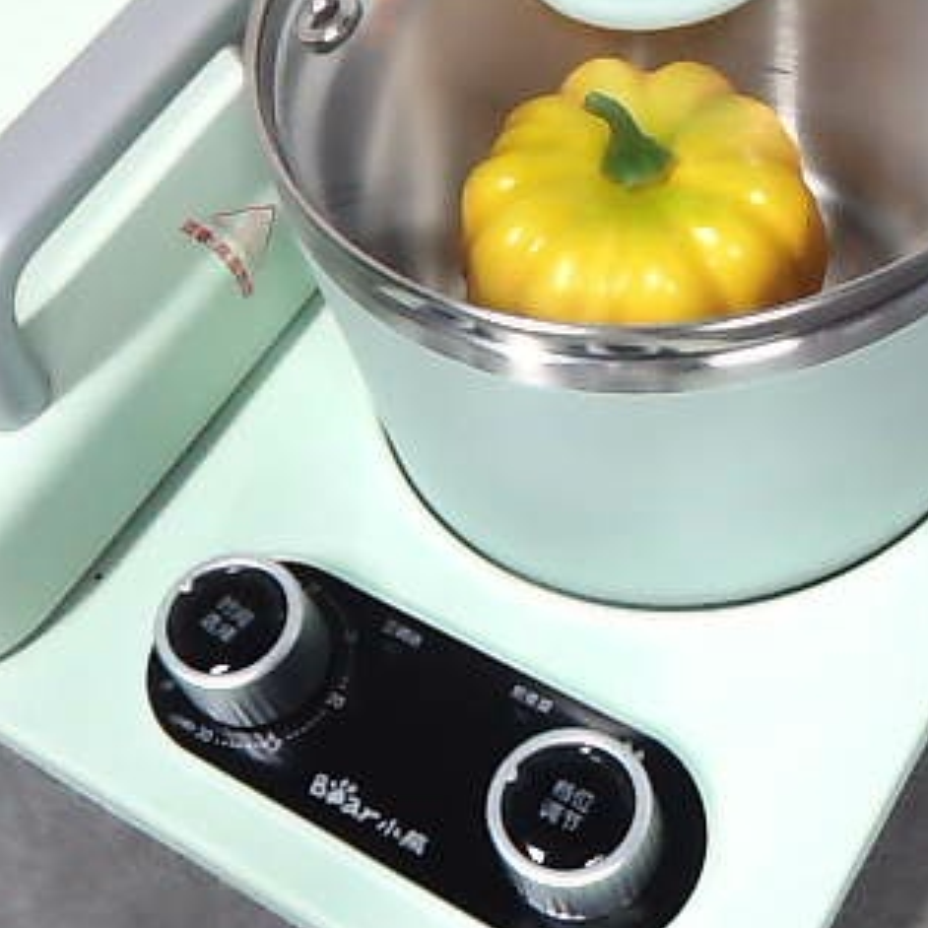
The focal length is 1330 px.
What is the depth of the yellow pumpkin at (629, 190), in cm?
28.4
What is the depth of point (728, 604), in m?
0.29
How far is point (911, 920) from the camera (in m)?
0.31
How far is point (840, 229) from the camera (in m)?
0.30
